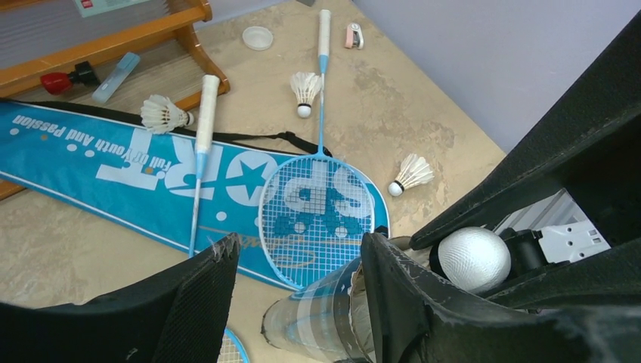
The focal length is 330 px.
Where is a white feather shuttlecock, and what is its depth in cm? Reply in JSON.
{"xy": [163, 116], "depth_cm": 52.9}
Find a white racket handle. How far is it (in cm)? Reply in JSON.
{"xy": [210, 79], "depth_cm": 59.0}
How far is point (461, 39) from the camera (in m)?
0.719
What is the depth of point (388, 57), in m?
0.793
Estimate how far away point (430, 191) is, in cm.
64.7
